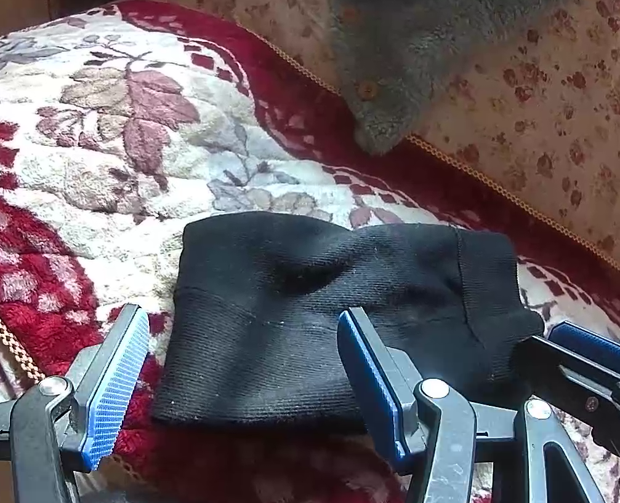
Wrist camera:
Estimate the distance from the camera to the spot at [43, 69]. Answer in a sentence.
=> The z-distance from the camera to the spot at [43, 69] is 30.7 cm.
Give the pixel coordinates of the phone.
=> I don't see any phone in this image.
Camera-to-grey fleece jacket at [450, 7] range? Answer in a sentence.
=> The depth of the grey fleece jacket at [450, 7] is 41.4 cm.
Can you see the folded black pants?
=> Yes.
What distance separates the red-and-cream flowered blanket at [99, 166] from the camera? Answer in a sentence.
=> Looking through the camera, the red-and-cream flowered blanket at [99, 166] is about 29.6 cm away.
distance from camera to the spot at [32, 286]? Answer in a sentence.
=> The photo places the spot at [32, 286] at a depth of 23.4 cm.
